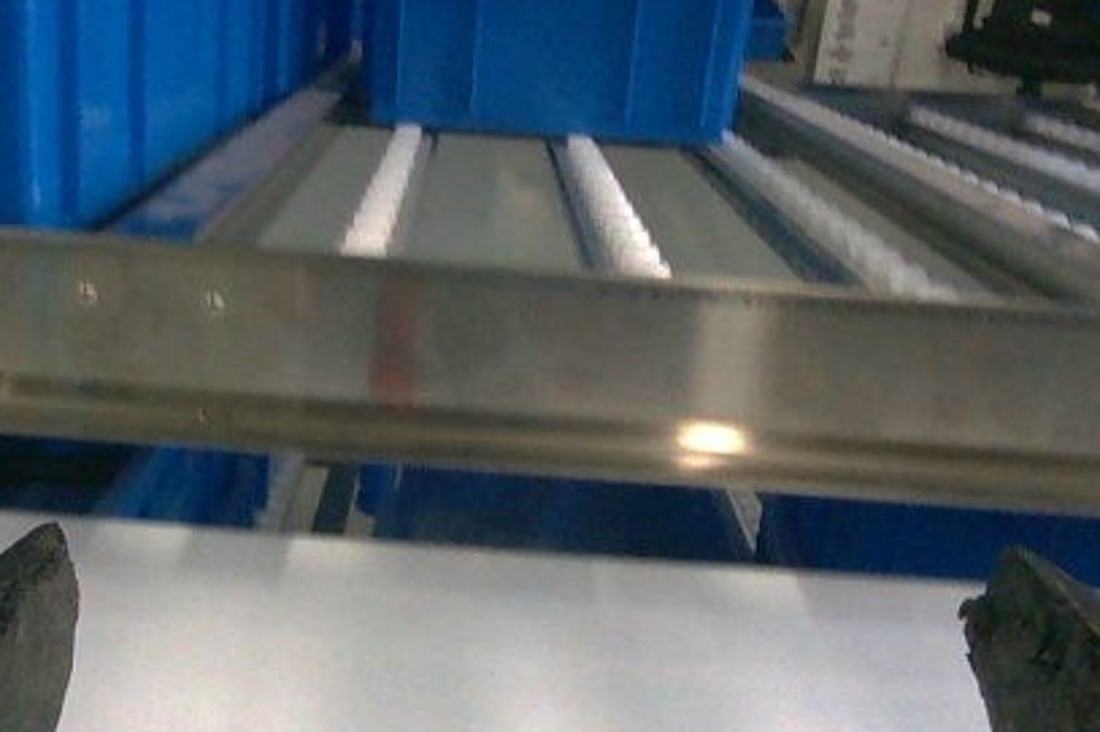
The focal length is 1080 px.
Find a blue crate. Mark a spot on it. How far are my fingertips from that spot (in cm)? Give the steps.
Where the fingertips would meet: pixel (523, 566), depth ≈ 10.1 cm
Blue crate: pixel (501, 28), depth ≈ 92.0 cm
Forward = object depth − fingertip depth = 92.0 − 10.1 = 81.9 cm
Right of the fingertips ≈ 5.4 cm
Down from the fingertips ≈ -27.4 cm
Distance = √(forward² + right² + down²) = √(81.9² + 5.4² + (-27.4)²) = 86.5 cm
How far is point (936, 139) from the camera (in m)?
1.22
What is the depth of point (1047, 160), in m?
1.05
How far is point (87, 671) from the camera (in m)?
0.48
